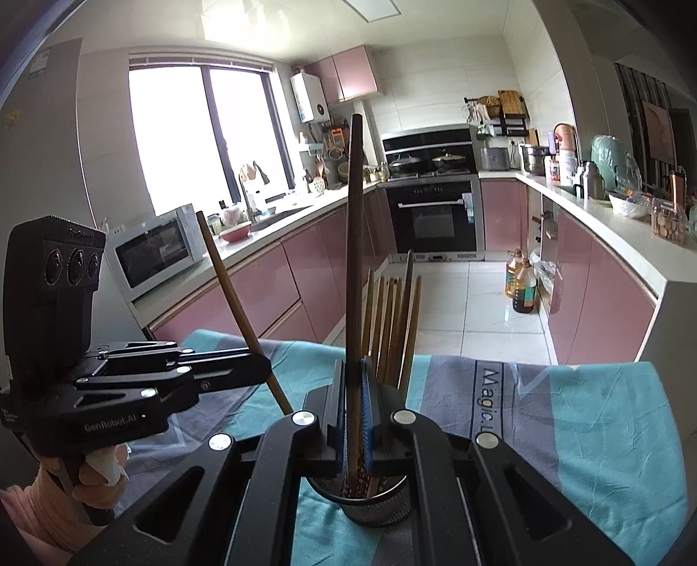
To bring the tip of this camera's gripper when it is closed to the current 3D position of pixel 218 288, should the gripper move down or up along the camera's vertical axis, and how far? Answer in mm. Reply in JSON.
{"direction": "up", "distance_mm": 81}

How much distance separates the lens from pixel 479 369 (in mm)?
309

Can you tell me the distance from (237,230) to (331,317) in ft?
2.57

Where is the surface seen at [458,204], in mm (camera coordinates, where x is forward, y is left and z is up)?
(2035, -924, 822)

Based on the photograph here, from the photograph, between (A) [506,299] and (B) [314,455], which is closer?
(B) [314,455]

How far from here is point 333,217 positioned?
5.422ft

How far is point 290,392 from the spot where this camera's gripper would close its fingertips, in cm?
27.7

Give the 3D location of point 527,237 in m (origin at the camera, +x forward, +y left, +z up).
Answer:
(1.683, -1.367, 0.490)

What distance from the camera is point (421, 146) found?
7.273 feet

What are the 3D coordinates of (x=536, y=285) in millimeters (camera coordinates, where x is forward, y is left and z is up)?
(1407, -1194, 98)

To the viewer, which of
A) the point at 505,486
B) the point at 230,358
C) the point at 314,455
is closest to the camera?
the point at 505,486

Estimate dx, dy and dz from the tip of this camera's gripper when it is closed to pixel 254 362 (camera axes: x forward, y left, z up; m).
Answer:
(0.006, 0.052, 0.004)

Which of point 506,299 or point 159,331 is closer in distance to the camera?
point 159,331

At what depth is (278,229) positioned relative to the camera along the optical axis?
1.18 meters

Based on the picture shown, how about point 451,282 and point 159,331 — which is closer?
point 159,331

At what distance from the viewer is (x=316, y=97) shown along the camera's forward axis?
2051 millimetres

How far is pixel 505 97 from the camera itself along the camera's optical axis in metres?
1.66

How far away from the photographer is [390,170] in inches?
89.68

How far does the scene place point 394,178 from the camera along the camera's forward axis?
2.27 meters

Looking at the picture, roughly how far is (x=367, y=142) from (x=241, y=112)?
4.535 feet

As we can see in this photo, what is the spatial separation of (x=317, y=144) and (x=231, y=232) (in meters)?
1.62

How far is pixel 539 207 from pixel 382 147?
1.75 metres

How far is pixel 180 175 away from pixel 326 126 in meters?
1.71

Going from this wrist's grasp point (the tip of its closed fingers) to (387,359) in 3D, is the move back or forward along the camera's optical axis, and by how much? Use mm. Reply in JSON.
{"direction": "forward", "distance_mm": 65}

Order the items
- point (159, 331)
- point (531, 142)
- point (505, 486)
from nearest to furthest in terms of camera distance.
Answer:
point (505, 486), point (159, 331), point (531, 142)

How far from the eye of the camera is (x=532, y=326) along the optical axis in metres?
1.34

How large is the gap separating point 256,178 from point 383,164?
1556 mm
